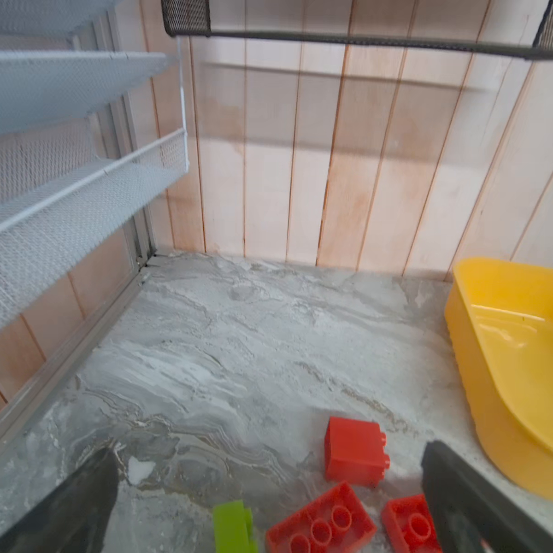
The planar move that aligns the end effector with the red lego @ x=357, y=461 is 6.1 centimetres right and 11.8 centimetres down.
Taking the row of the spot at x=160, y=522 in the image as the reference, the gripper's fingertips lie above it.
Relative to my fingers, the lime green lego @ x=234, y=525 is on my left.
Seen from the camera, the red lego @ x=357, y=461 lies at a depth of 22.0 centimetres.
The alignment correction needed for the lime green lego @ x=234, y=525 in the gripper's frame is 2.2 centimetres left and 11.8 centimetres down.
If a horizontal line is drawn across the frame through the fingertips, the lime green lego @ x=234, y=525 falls below it.
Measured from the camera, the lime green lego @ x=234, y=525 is 18.6 centimetres away.
